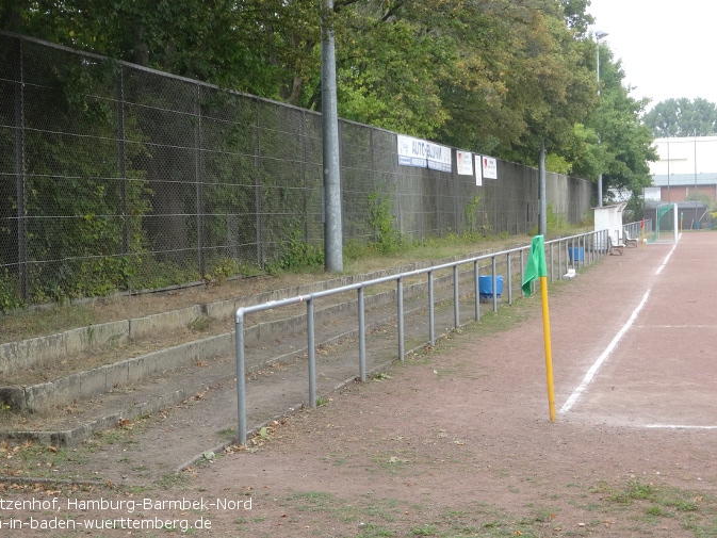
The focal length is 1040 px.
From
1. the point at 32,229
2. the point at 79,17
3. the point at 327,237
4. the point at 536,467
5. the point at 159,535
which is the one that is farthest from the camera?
the point at 327,237

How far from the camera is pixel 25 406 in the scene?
7672mm

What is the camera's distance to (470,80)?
27090 mm

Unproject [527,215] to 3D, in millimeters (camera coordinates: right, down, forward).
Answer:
(7090, -2231, 43800)

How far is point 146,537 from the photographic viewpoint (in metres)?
5.38

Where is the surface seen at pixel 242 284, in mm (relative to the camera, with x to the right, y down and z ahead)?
(-1743, 240, 15597)

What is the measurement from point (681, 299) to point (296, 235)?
7.18 metres

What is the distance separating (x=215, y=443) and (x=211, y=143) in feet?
27.7

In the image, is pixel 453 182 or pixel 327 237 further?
pixel 453 182

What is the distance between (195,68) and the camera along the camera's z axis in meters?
16.6

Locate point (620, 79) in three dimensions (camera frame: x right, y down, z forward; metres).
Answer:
(17.79, -12.88, 71.18)

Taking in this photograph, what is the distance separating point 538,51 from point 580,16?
1769cm

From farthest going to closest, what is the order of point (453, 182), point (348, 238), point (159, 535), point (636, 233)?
1. point (636, 233)
2. point (453, 182)
3. point (348, 238)
4. point (159, 535)

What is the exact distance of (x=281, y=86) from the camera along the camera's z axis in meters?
23.5

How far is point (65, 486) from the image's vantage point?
247 inches

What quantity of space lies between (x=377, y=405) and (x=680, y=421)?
8.36 feet

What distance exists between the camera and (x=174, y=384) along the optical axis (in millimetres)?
9402

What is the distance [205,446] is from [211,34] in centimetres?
993

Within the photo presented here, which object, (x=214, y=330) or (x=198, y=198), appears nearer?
(x=214, y=330)

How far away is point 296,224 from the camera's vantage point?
18636mm

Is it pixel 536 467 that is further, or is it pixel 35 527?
pixel 536 467

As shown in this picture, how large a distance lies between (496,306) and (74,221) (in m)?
8.00

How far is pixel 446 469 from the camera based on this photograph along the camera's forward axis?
687 centimetres
